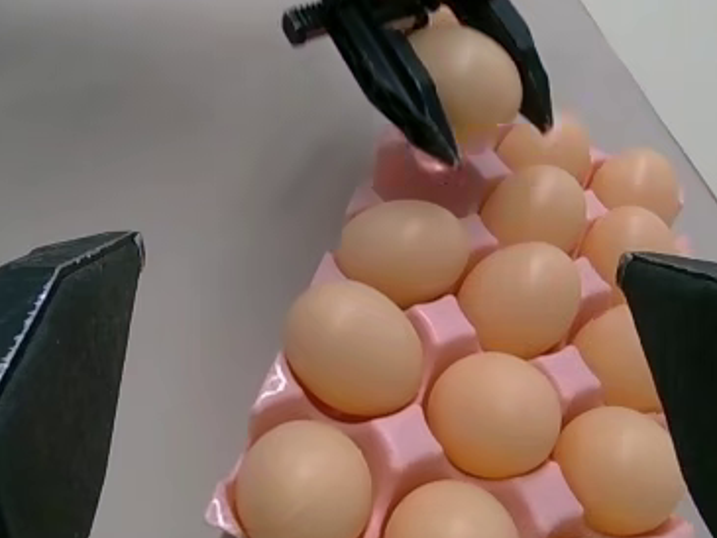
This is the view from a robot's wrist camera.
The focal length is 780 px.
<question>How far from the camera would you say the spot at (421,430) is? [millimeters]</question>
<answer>244 millimeters.</answer>
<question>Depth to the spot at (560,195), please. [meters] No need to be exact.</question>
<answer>0.31 meters.</answer>
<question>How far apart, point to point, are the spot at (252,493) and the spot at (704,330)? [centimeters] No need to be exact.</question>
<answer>16 centimeters.</answer>
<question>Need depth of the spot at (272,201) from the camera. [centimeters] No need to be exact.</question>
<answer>34 centimeters.</answer>
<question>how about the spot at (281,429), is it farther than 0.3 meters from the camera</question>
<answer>No.</answer>
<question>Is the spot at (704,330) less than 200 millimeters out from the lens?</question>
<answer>Yes.</answer>
